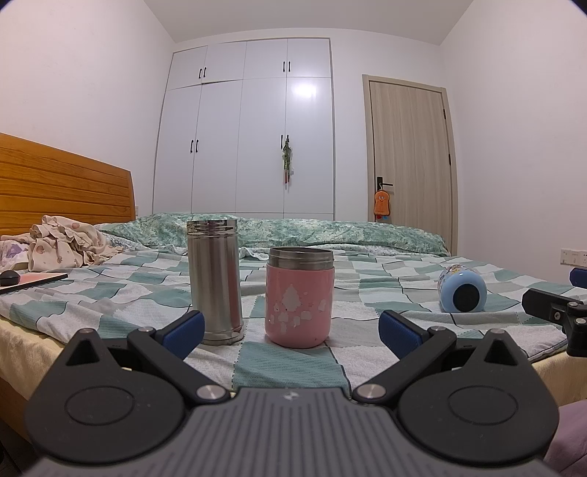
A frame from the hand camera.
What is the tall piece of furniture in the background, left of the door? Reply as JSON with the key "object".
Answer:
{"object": "wardrobe"}
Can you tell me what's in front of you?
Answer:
I see a bedroom with a few containers standing on a bed covered in a checked sheet, and a wardrobe and a door behind it.
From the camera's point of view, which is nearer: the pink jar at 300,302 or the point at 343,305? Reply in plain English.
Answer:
In the comparison between the pink jar at 300,302 and the point at 343,305, the closer to the camera is the pink jar at 300,302.
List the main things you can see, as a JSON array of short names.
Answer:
["bed", "steel canister", "pink jar", "blue and white roll-shaped object", "wardrobe", "door", "wooden headboard", "crumpled beige cloth", "black gripper"]
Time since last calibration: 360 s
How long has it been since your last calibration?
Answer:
It has been 360 seconds since my last calibration.
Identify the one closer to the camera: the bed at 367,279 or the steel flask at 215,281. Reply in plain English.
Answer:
In the comparison between the bed at 367,279 and the steel flask at 215,281, the closer to the camera is the steel flask.
